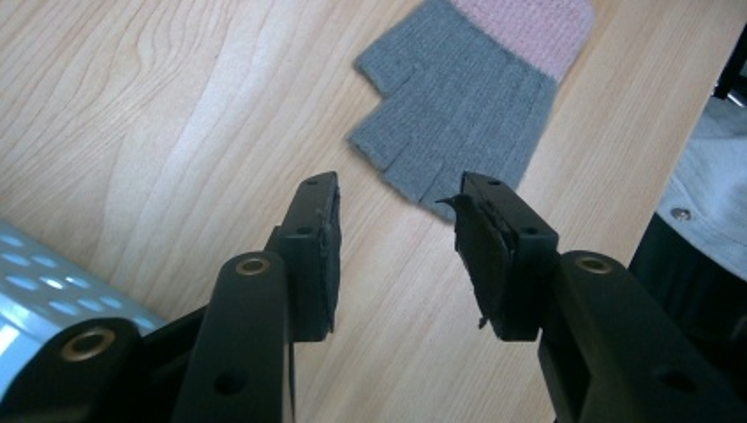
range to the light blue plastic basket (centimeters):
11.9
